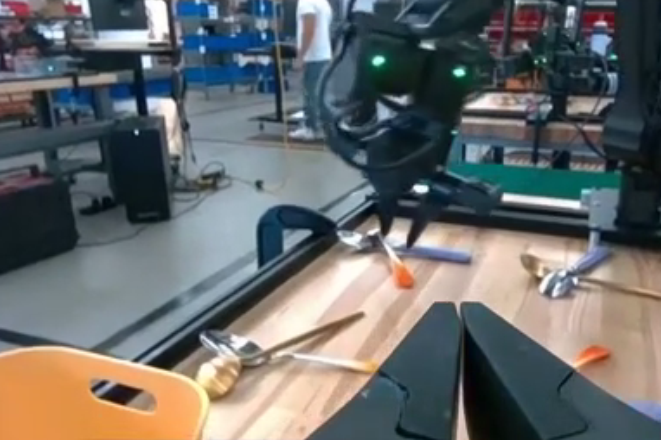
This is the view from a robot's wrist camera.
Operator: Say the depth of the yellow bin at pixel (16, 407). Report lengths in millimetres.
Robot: Close to 313 mm.
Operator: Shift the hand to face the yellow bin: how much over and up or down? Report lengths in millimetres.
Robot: Approximately 233 mm to the left and 145 mm down.
